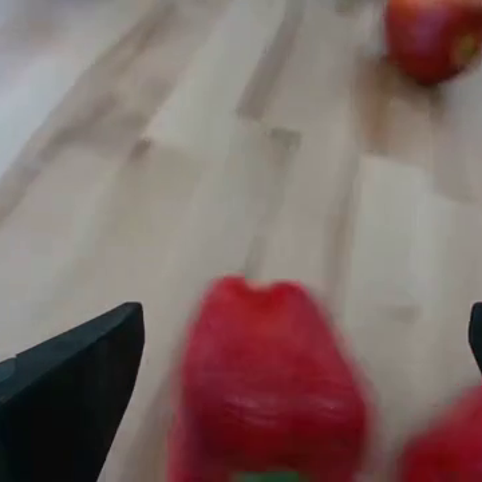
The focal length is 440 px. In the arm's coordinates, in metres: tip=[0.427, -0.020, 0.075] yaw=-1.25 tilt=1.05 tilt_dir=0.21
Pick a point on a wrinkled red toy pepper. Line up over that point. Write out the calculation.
Wrinkled red toy pepper: at (271, 410)
Going straight down, the gripper lands at: (292, 355)
Gap right in the picture ≈ -0.006 m
Gap up in the picture ≈ -0.016 m
Picture right, in the arm's axes = (cos(yaw), sin(yaw)) = (cos(-1.25), sin(-1.25)) = (0.315, -0.949)
Picture up, in the arm's axes = (-sin(yaw), cos(yaw)) = (0.949, 0.315)
Move = gap right · picture right + gap up · picture up = -0.006 · (0.315, -0.949) + (-0.016) · (0.949, 0.315) = (-0.017, 0.001) m
Target = tip + move = (0.427, -0.020) + (-0.017, 0.001) = (0.410, -0.019) m
Length of the move = √((-0.017)² + 0.001²) = 0.017 m
Lined up before moving (within 0.02 m)? 0.017 < 0.02, so yes
